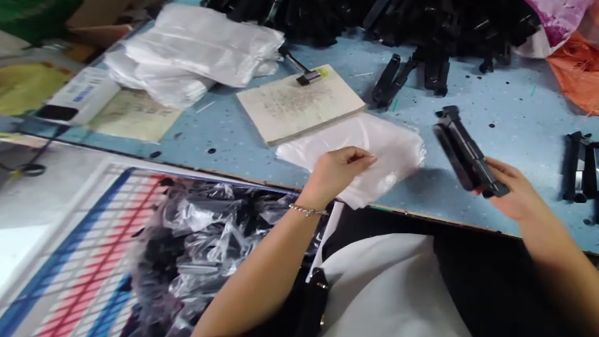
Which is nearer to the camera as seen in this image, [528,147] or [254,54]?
[528,147]

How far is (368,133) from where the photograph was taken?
0.440 m

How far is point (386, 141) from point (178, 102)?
39.8cm

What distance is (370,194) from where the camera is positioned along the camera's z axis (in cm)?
42.4

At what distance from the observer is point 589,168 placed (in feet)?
0.969

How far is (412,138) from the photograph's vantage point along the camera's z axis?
0.420 metres

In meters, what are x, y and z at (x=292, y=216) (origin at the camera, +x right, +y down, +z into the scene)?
(-0.004, 0.080, 0.379)

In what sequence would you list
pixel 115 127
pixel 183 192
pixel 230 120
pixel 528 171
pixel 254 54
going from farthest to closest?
pixel 183 192
pixel 115 127
pixel 230 120
pixel 254 54
pixel 528 171

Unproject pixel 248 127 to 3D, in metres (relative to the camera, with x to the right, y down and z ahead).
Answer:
(-0.090, -0.105, 0.537)

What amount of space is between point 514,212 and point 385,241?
9.48 inches

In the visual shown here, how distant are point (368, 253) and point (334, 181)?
20.5cm

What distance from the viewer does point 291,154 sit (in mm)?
480

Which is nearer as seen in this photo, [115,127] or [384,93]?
[384,93]

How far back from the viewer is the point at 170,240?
1057mm

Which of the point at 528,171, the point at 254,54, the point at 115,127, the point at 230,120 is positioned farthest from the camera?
the point at 115,127

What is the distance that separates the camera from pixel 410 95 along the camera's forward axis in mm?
442

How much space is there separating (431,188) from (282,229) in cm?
23.7

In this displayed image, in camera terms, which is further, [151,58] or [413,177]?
[151,58]

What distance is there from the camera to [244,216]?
0.847m

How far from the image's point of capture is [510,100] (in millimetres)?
378

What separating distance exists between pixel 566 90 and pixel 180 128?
2.551ft

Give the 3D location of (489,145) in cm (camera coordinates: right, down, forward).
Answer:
(33.5, -4.2, 37.9)

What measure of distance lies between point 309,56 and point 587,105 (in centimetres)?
60.0
